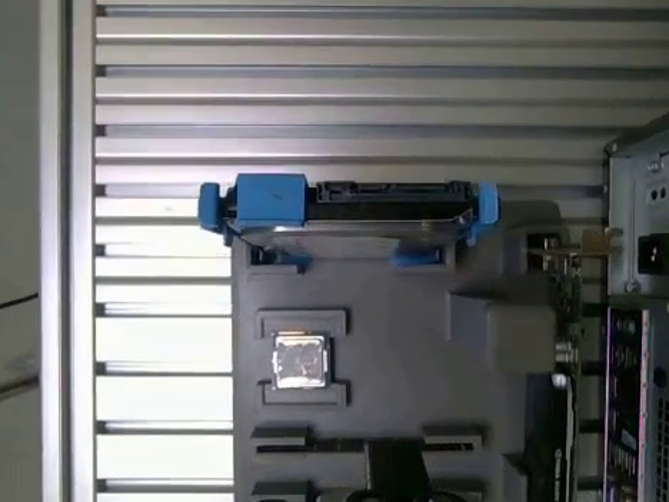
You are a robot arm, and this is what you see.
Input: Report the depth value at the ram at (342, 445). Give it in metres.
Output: roughly 0.355 m
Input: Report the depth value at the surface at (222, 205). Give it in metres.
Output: roughly 0.220 m
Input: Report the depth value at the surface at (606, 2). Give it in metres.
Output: roughly 0.380 m
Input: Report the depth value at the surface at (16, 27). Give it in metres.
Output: roughly 1.203 m
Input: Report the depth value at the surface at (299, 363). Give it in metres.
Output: roughly 0.354 m
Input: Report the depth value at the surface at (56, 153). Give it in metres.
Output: roughly 0.382 m
